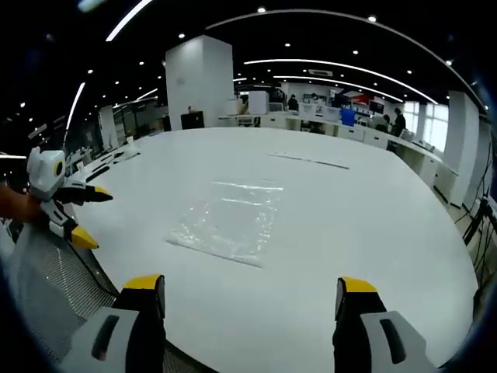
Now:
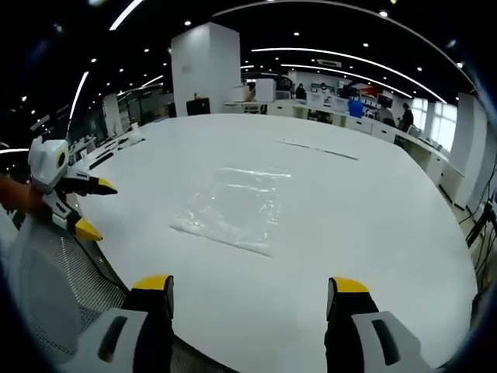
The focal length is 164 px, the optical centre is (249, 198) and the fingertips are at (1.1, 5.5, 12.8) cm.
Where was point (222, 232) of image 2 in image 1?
[217, 246]
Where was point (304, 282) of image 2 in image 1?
[298, 292]
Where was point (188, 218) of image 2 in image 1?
[183, 232]
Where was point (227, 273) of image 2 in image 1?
[222, 284]
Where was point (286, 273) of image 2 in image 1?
[281, 283]
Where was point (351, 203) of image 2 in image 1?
[344, 212]
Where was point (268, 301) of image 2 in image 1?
[263, 311]
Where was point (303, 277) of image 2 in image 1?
[297, 287]
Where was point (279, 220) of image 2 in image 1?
[272, 232]
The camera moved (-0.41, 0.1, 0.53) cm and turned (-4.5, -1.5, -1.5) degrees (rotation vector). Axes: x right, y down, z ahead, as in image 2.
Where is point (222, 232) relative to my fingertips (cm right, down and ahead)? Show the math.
Same point in image 1: (217, 246)
Lens distortion: small
Corrected for the turn = (217, 246) rotated by (4.5, 1.5, 1.5) degrees = (221, 231)
Disparity in x = 221 - 222 = -1 px, too small to triangulate
Depth ~ 23.3 cm
Right of the camera ~ -3.9 cm
Down from the camera ~ 5.1 cm
Offset = (right, down, depth) - fingertips = (-3.9, 5.1, 23.3) - (1.1, 5.5, 12.8) = (-5.0, -0.4, 10.5) cm
Would closing now pinch that exact spot? no
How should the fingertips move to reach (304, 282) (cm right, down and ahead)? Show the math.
Same point in image 1: (298, 292)
Lens distortion: too large to triangulate
Depth ~ 16.6 cm
Right of the camera ~ 6.4 cm
Down from the camera ~ 9.9 cm
Offset = (right, down, depth) - fingertips = (6.4, 9.9, 16.6) - (1.1, 5.5, 12.8) = (5.3, 4.4, 3.8) cm
Would closing now pinch that exact spot? no
